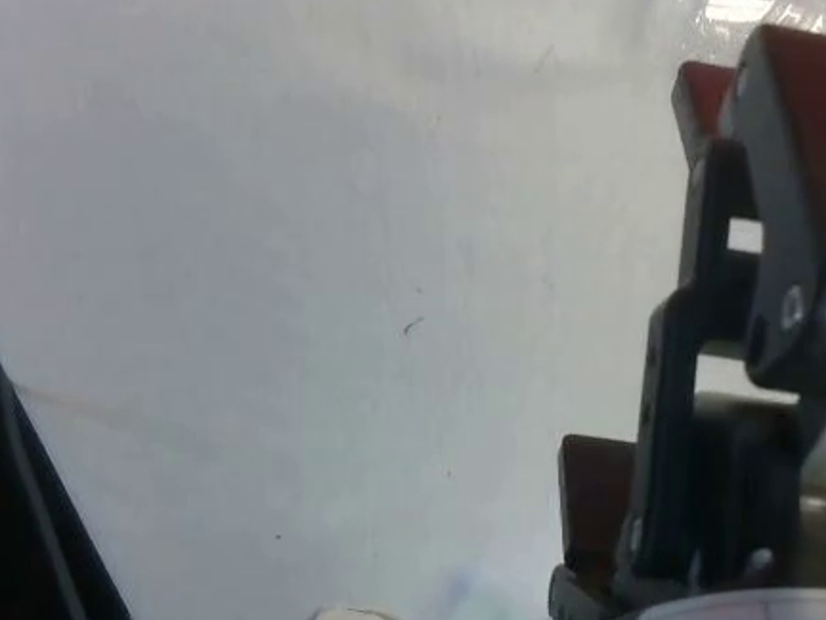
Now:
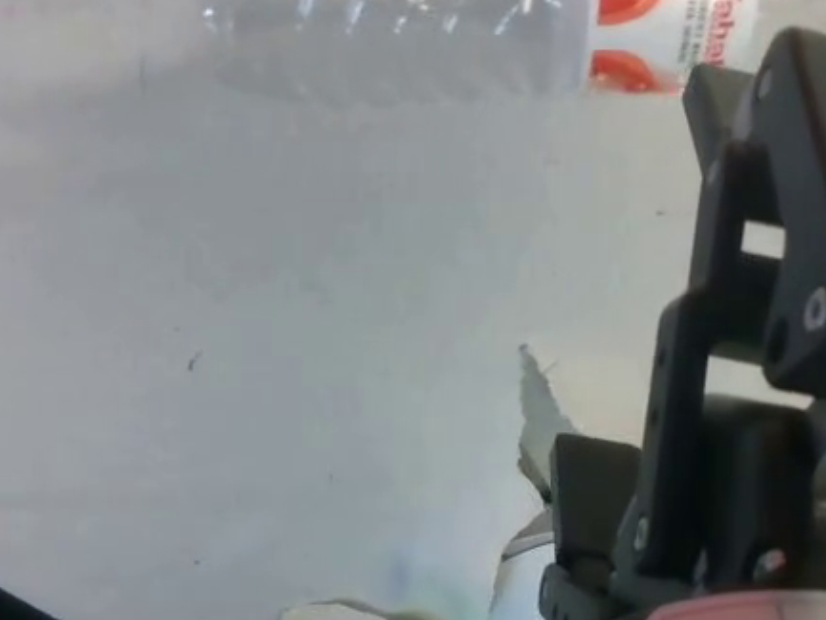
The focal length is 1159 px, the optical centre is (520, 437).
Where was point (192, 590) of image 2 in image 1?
[254, 568]
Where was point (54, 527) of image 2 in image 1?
[180, 465]
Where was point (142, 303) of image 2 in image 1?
[407, 259]
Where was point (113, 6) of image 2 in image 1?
[551, 4]
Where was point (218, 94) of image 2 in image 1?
[580, 96]
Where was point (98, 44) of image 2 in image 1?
[522, 30]
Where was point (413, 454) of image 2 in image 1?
[530, 467]
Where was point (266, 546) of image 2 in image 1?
[350, 534]
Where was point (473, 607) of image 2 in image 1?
out of view
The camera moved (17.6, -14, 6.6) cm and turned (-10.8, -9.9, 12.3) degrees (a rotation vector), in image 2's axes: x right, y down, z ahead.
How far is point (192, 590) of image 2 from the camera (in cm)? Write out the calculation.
Match in image 1: (254, 568)
Lens distortion: small
With the camera's turn undone = (254, 568) rotated by (10.8, 9.9, -12.3) degrees = (469, 380)
Parallax in x = 469 − 192 = 277 px
Pixels from centre = 469 − 520 = -51 px
Depth = (focal length × move right − pixels from centre × move ahead) ÷ parallax = (1159 × 17.6 − (-51) × 6.6) ÷ 277 = (20398.4 − (-336.6)) ÷ 277 = 20735 ÷ 277 = 74.9 cm
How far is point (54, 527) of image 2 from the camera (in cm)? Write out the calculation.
Match in image 1: (180, 465)
Lens distortion: small
With the camera's turn undone = (180, 465) rotated by (10.8, 9.9, -12.3) degrees = (376, 298)
Parallax in x = 376 − 54 = 322 px
Pixels from centre = 376 − 520 = -144 px
Depth = (focal length × move right − pixels from centre × move ahead) ÷ parallax = (1159 × 17.6 − (-144) × 6.6) ÷ 322 = (20398.4 − (-950.4)) ÷ 322 = 21348.8 ÷ 322 = 66.3 cm
